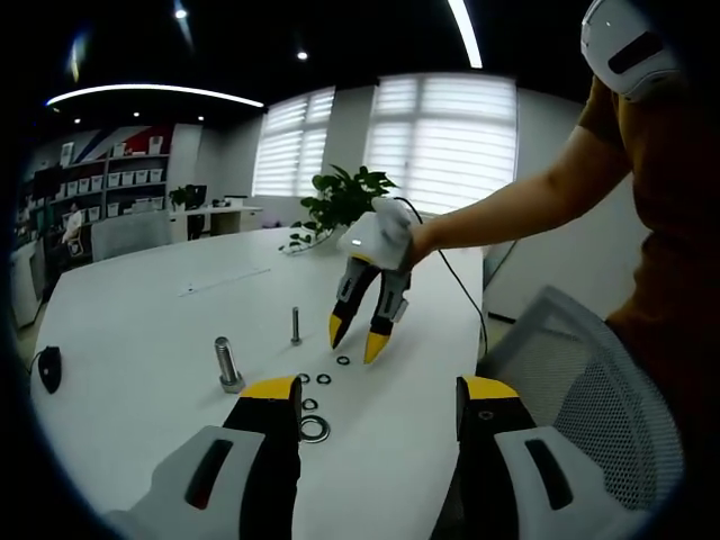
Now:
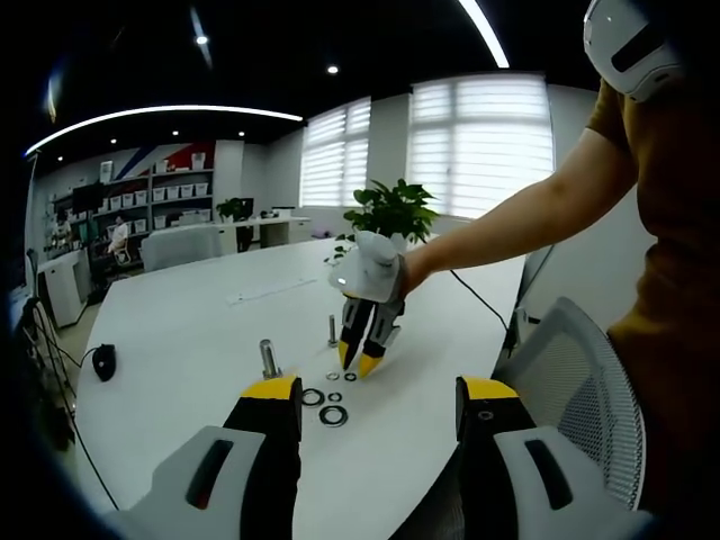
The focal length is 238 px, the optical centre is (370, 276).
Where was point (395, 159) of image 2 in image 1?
[353, 150]
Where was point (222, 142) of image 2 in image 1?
[180, 126]
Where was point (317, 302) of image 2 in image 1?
[275, 293]
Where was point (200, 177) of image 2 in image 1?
[156, 162]
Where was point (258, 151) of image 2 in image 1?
[215, 137]
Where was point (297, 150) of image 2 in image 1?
[254, 137]
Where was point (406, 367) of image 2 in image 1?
[384, 364]
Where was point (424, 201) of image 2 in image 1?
[385, 190]
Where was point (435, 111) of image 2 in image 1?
[400, 105]
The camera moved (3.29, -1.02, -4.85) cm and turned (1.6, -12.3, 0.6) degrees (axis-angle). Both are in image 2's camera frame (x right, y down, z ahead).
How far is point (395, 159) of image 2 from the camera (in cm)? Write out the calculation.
In image 1: (353, 150)
Lens distortion: too large to triangulate
Depth: about 270.3 cm
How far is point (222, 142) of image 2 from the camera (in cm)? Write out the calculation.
In image 1: (180, 126)
Lens distortion: too large to triangulate
Depth: about 372.5 cm
